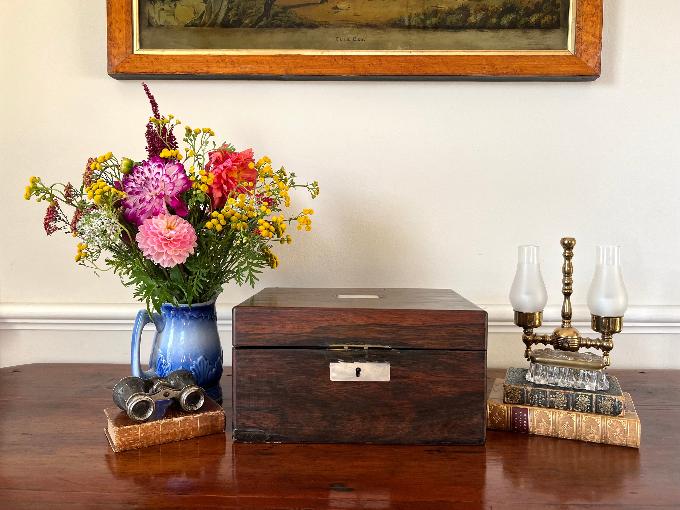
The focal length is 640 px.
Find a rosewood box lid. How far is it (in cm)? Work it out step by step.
Pixel: (359, 318)
Opposite edges: (234, 316), (485, 320)
Size in pixels = sqrt((485 - 234)^2 + (320 - 316)^2) = 251 px
Physical size ≈ 29.1 cm
Distance from the camera = focal length * physical size / size in pixels = 640 * 29.1 / 251 = 74.2 cm
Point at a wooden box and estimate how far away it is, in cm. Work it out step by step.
Pixel: (359, 366)
Opposite edges: (234, 364), (485, 370)
Size in pixels = sqrt((485 - 234)^2 + (370 - 364)^2) = 251 px
Physical size ≈ 29.2 cm
Distance from the camera = focal length * physical size / size in pixels = 640 * 29.2 / 251 = 74.5 cm
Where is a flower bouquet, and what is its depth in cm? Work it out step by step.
Pixel: (177, 214)
Opposite edges: (24, 196), (310, 214)
Size in pixels = sqrt((310 - 24)^2 + (214 - 196)^2) = 287 px
Physical size ≈ 36.9 cm
Distance from the camera = focal length * physical size / size in pixels = 640 * 36.9 / 287 = 82.3 cm
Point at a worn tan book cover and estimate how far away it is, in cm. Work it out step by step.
Pixel: (564, 421)
Opposite edges: (486, 410), (640, 430)
Size in pixels = sqrt((640 - 486)^2 + (430 - 410)^2) = 155 px
Physical size ≈ 18.7 cm
Distance from the camera = focal length * physical size / size in pixels = 640 * 18.7 / 155 = 77.2 cm
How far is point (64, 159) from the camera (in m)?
1.064
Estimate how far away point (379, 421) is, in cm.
74.4
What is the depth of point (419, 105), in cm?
104.3
